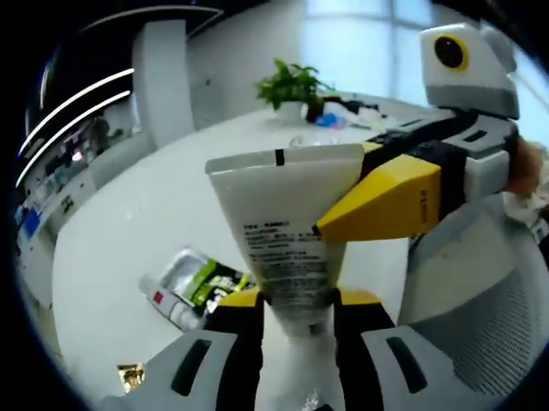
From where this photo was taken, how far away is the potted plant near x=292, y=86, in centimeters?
About 75.9 centimeters.
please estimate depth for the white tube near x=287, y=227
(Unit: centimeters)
The depth is 6.6 centimeters.
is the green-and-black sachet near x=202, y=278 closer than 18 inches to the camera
Yes.
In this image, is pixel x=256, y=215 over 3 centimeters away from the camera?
Yes.
